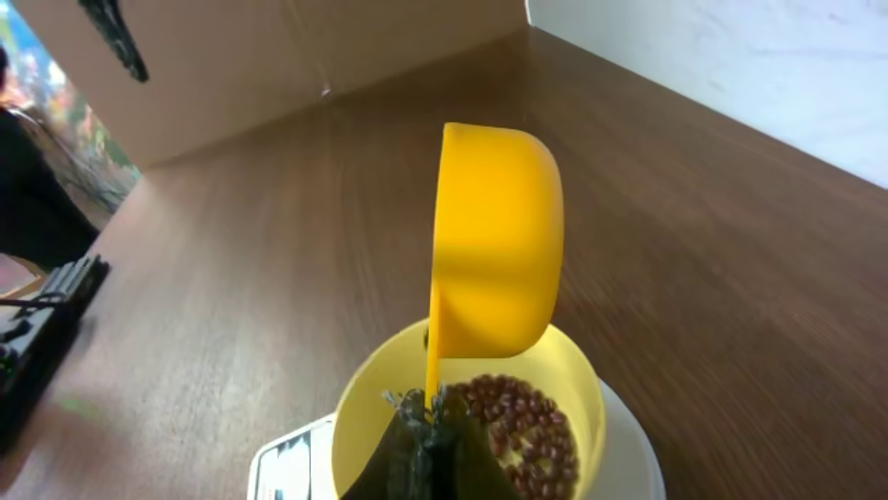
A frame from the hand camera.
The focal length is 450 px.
the bright-yellow scoop estimated length (m) ... 0.06
the bright-yellow scoop est. width (m) ... 0.03
the bowl/the scale near (292, 474) farther from lens ... scale
